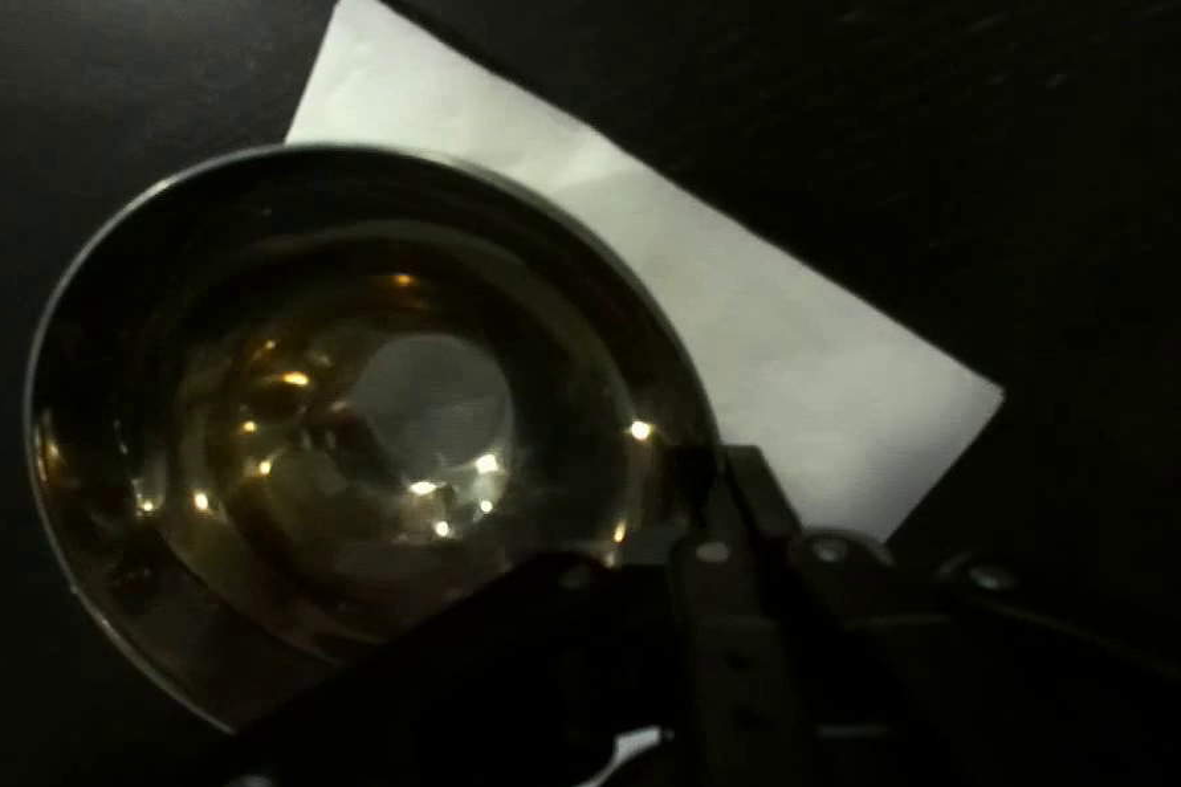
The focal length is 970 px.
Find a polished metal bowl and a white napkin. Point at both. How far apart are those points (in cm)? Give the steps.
Polished metal bowl: at (363, 395), depth ≈ 20.9 cm
White napkin: at (859, 408), depth ≈ 21.7 cm
Offset across the image ≈ 10.9 cm
Depth offset = 21.7 − 20.9 = 0.8 cm
Straight-line distance = √(offset across the image² + depth offset²) = √(10.9² + 0.8²) = 10.9 cm
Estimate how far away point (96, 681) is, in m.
0.311
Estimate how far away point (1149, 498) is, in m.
0.213
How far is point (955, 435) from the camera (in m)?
0.215
